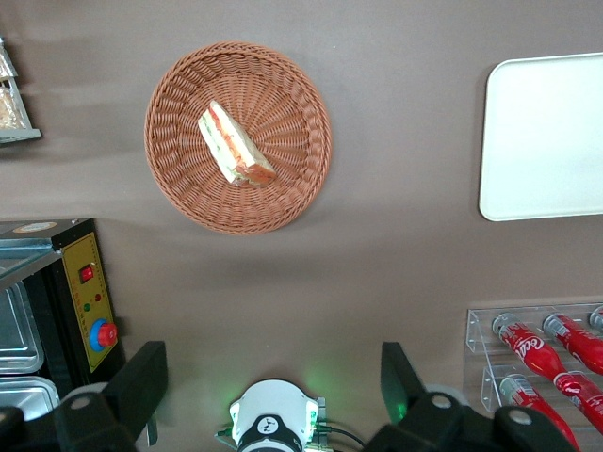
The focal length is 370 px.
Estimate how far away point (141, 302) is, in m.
0.71
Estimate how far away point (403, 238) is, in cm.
67.0
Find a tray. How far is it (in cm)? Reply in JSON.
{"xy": [546, 141], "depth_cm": 61.4}
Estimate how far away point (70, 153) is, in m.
0.63
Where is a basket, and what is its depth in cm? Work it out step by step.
Pixel: (293, 85)
Edges: (238, 41), (238, 234)
Size in the image = 234 - 41 = 193 px
True size ~ 29.0 cm
Depth = focal length * true size / size in the image = 370 * 29.0 / 193 = 55.6 cm
